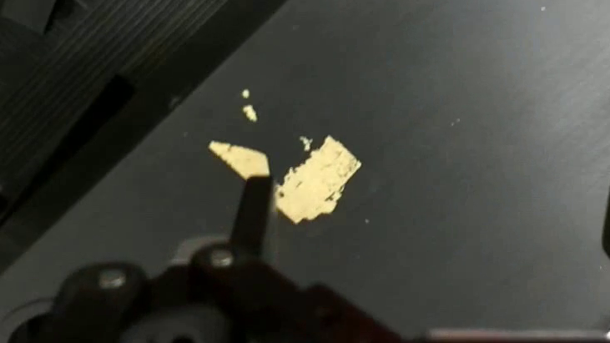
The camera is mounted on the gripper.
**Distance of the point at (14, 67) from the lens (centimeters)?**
101.8

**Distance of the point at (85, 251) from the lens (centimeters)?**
34.1

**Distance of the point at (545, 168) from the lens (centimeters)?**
32.3

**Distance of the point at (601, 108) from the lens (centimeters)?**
30.8

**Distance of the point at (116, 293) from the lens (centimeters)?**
10.6

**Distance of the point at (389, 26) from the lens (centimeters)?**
28.5

